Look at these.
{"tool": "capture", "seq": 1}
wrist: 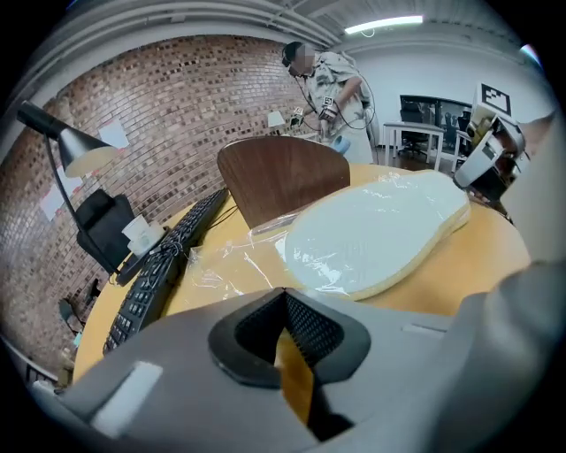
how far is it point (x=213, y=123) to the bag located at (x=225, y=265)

1.584 meters

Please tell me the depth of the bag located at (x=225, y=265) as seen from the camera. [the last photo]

0.162 meters

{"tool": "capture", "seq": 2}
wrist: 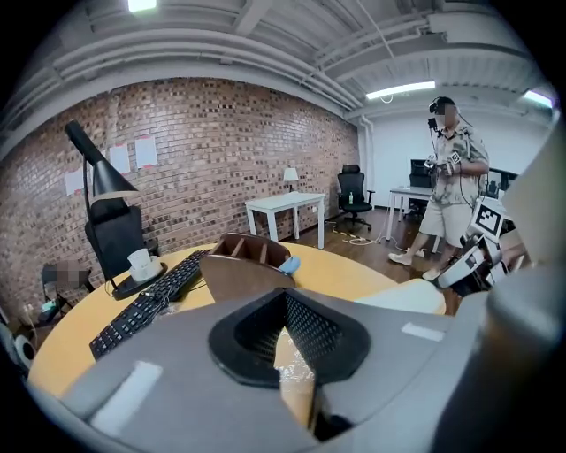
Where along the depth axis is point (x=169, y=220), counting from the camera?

1.139 meters

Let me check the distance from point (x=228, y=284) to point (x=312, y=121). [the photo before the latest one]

2.770 meters

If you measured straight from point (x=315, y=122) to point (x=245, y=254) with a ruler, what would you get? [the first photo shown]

2.786 meters

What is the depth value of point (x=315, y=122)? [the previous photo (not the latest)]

2.065 meters

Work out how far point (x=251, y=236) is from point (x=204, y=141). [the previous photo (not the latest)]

1.465 meters

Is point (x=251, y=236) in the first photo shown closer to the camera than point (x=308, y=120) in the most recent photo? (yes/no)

yes

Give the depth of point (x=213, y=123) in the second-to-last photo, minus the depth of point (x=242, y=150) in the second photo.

-0.358 meters

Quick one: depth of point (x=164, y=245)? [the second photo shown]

1.134 meters

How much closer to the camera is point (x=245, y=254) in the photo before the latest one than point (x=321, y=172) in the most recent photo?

2.218 meters

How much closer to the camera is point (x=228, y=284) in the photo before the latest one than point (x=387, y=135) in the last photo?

2.367 meters

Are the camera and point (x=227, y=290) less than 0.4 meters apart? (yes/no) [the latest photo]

yes

